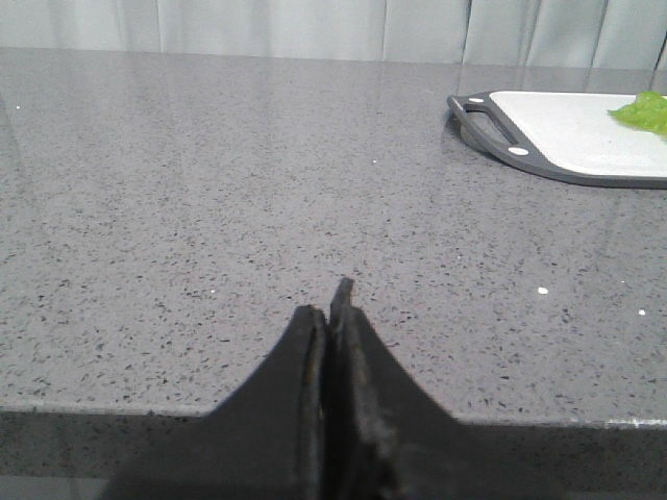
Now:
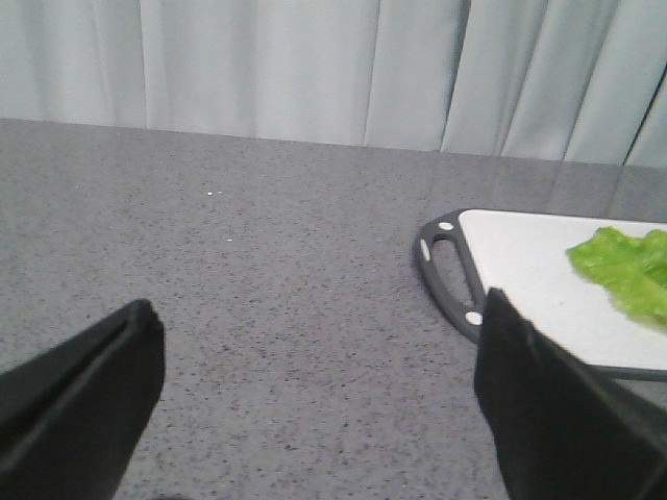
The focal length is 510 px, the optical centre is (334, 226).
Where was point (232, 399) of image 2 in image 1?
[265, 206]
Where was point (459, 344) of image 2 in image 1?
[503, 171]
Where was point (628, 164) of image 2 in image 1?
[659, 68]
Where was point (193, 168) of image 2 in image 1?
[208, 73]
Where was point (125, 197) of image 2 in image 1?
[141, 89]
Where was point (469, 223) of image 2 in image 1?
[500, 99]
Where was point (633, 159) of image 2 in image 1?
[662, 66]
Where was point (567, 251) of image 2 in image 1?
[609, 112]
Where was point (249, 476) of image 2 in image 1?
[287, 251]
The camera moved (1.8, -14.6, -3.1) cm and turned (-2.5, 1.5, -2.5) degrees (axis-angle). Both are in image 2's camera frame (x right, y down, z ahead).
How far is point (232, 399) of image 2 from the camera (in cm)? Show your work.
In image 1: (265, 206)
Lens distortion: small
Without the rotation = (265, 206) rotated by (2.5, -1.5, 2.5) degrees = (253, 180)
Shift in y = 180 - 399 = -219 px
Pixels from centre = 180 - 226 = -46 px
Depth = (focal length × move down - pixels from centre × move ahead) / shift = (510 × (-14.6) - (-46) × (-3.1)) / (-219) = (-7446 - 142.6) / (-219) = -7588.6 / (-219) = 34.7 cm
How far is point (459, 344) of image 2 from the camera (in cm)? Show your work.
In image 1: (503, 171)
Lens distortion: small
Without the rotation = (503, 171) rotated by (2.5, -1.5, 2.5) degrees = (492, 156)
Shift in y = 156 - 344 = -188 px
Pixels from centre = 156 - 226 = -70 px
Depth = (focal length × move down - pixels from centre × move ahead) / shift = (510 × (-14.6) - (-70) × (-3.1)) / (-188) = (-7446 - 217) / (-188) = -7663 / (-188) = 40.8 cm
